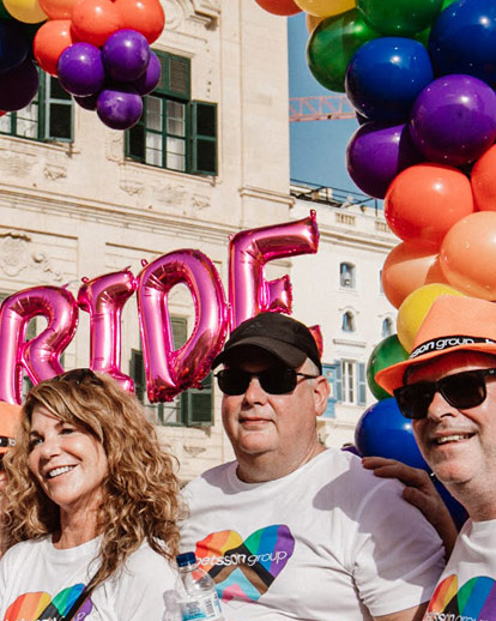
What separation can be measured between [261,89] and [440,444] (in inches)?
708

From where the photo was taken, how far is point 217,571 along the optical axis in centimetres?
278

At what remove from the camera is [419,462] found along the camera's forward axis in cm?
422

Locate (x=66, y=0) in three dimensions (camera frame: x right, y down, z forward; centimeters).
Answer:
(-110, -187, 623)

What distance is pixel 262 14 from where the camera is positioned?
20273 mm

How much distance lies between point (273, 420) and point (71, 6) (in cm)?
415

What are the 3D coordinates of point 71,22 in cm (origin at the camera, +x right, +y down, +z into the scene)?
(-109, -177, 632)

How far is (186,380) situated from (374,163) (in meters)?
2.71

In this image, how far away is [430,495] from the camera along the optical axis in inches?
110

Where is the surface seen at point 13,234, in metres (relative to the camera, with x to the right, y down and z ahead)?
(-3.86, -1.25, 16.70)

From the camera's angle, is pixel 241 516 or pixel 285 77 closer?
pixel 241 516

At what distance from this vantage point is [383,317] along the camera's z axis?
3172 centimetres

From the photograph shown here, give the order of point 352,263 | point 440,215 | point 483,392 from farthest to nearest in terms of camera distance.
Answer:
1. point 352,263
2. point 440,215
3. point 483,392

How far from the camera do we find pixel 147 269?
24.2ft

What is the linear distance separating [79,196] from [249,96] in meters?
4.16

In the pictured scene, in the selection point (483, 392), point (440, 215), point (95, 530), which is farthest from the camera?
point (440, 215)

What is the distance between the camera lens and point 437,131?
4347 millimetres

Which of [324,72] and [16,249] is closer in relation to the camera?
[324,72]

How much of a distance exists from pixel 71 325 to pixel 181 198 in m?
11.2

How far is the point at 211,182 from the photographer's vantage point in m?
18.9

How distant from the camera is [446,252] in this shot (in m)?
4.36

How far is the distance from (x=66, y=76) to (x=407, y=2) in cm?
257

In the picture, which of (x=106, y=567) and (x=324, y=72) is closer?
(x=106, y=567)
